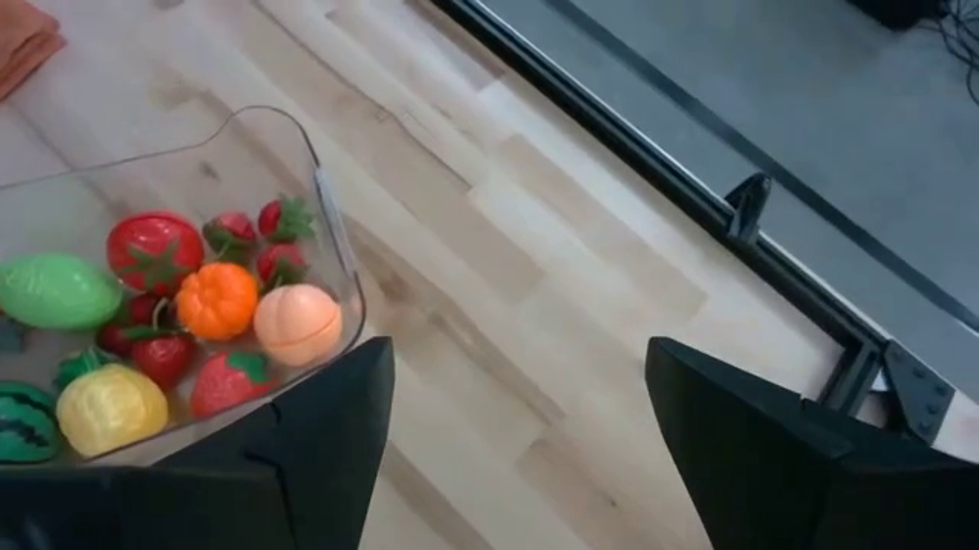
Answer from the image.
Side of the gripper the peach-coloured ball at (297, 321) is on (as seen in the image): left
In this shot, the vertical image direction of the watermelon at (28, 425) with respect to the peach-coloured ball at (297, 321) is down.
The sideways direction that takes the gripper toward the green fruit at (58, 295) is left.
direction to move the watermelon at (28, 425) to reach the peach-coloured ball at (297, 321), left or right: right
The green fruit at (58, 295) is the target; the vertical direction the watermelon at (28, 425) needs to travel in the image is up.
